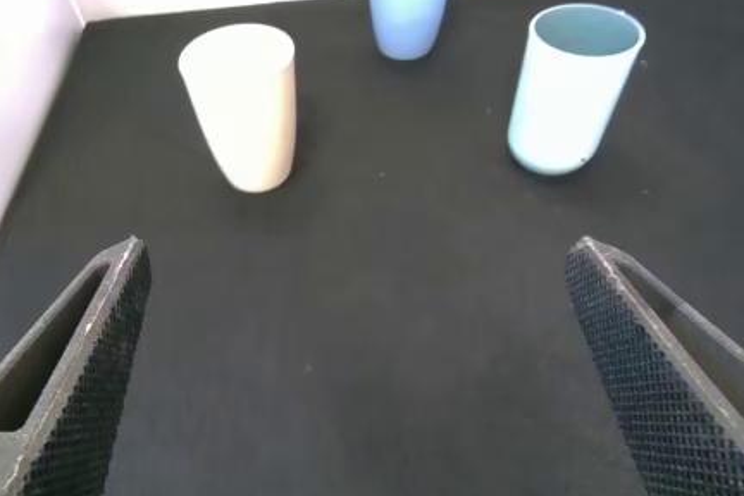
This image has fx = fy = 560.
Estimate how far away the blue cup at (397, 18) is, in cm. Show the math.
True span ≈ 6.3 cm
Endpoints: (372, 18), (441, 18)
Apparent span = 441 − 372 = 69 px
Depth = focal length × true span / apparent span = 560 × 6.3 / 69 = 51.1 cm
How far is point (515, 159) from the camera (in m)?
0.442
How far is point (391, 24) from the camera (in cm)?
51.1
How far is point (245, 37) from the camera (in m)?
0.395
